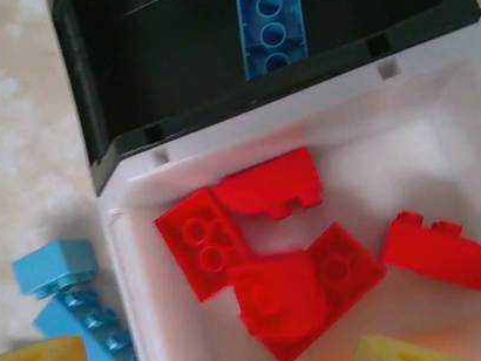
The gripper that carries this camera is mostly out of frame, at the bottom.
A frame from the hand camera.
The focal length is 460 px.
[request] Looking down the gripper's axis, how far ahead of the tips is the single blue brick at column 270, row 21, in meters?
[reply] 0.178 meters
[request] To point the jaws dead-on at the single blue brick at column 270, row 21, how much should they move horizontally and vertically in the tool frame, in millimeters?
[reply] Right by 27 millimeters, then up by 45 millimeters
